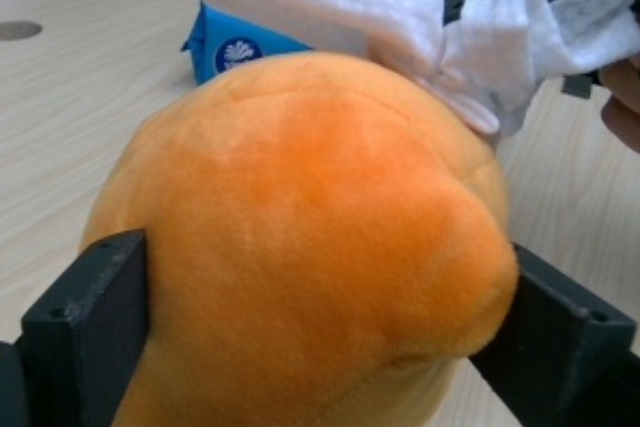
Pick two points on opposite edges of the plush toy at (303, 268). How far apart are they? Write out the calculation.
Actual size ≈ 6.0 cm
Endpoints: (152, 292), (508, 237)
Apparent size = √((508 − 152)² + (292 − 237)²) = 360 px
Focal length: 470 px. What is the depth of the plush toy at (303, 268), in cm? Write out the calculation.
Depth = focal length × actual size / apparent size = 470 × 6.0 / 360 = 7.8 cm
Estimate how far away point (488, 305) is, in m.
0.070
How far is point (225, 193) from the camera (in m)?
0.078
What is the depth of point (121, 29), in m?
0.426
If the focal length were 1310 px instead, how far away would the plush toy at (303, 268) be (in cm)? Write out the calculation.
Depth = focal length × actual size / apparent size = 1310 × 6.0 / 360 = 21.8 cm
